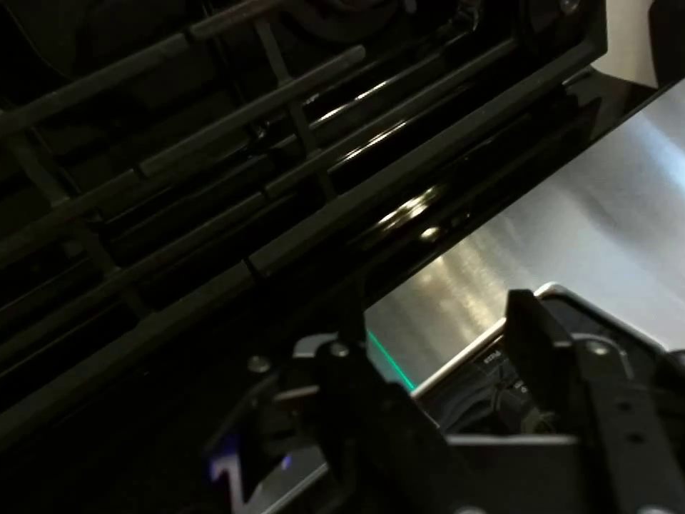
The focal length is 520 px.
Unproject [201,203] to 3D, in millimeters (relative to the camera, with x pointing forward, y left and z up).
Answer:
(336, 90, 35)

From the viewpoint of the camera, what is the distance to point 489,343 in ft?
0.899

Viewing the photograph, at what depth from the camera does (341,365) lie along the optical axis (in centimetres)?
11.8

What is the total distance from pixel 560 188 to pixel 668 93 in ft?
0.417

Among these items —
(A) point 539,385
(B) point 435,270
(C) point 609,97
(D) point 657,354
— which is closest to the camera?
(A) point 539,385

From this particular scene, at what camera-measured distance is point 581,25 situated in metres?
0.426

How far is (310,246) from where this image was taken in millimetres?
371

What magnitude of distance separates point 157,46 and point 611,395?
26.7 cm

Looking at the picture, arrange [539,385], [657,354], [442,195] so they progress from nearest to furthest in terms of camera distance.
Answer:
1. [539,385]
2. [657,354]
3. [442,195]

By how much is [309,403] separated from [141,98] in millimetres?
232

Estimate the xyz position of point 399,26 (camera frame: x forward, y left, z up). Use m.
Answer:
(0.353, -0.038, 0.155)

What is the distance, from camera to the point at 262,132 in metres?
0.338

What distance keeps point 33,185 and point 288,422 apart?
0.757 ft

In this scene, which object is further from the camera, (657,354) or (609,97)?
(609,97)

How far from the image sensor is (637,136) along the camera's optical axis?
1.164 ft

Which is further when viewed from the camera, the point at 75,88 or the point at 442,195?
the point at 442,195

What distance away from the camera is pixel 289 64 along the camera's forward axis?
323 mm

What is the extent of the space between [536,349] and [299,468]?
0.152 m

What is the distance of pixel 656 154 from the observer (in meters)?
0.340

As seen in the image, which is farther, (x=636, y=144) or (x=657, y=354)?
(x=636, y=144)

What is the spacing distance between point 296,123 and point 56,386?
22.0 centimetres

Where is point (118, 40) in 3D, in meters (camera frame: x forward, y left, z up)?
(0.272, 0.116, 0.112)

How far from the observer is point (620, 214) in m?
0.312
